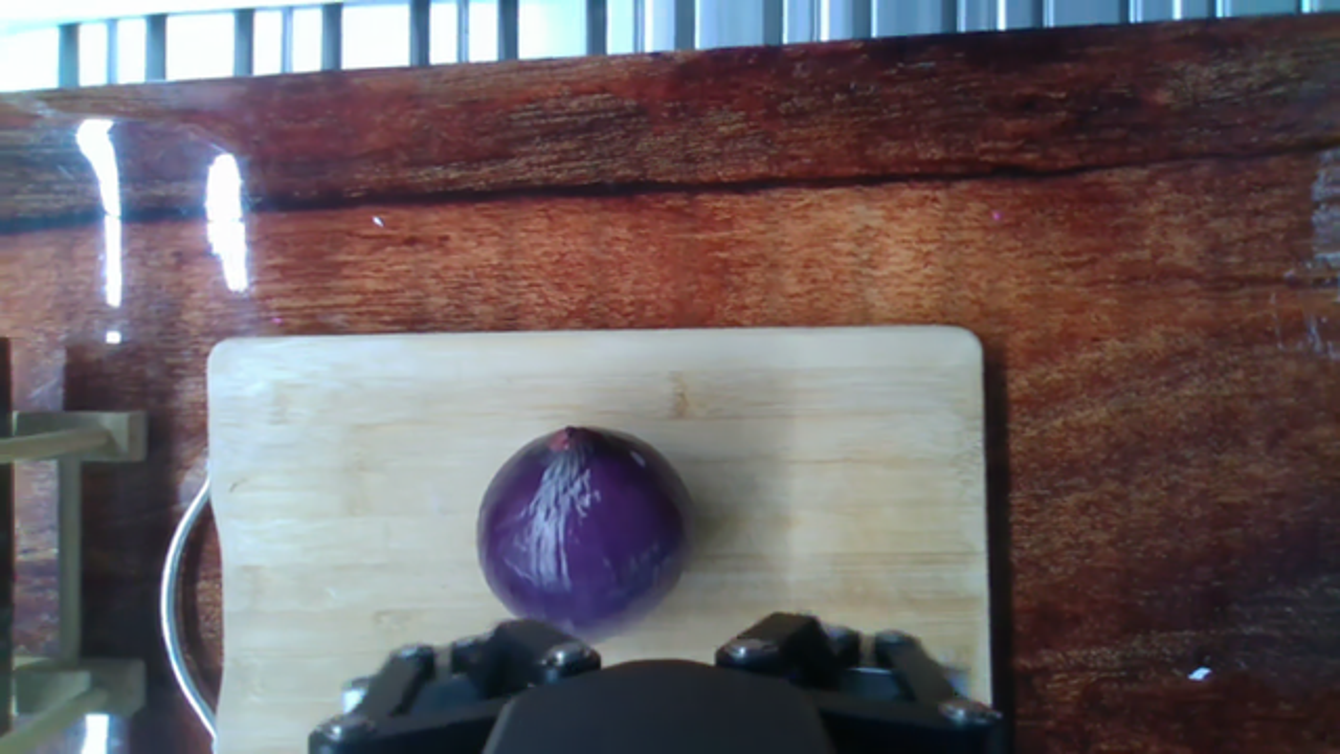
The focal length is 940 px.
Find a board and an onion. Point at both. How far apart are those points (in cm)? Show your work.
Board: at (811, 426), depth: about 41.0 cm
Onion: at (583, 512), depth: about 34.1 cm
Offset across the image: about 9.6 cm
Depth offset = 41.0 - 34.1 = 6.9 cm
Straight-line distance = sqrt(offset across the image^2 + depth offset^2) = sqrt(9.6^2 + 6.9^2) = 11.8 cm
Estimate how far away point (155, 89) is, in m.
0.431
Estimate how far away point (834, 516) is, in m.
0.410
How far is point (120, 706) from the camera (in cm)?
42.5
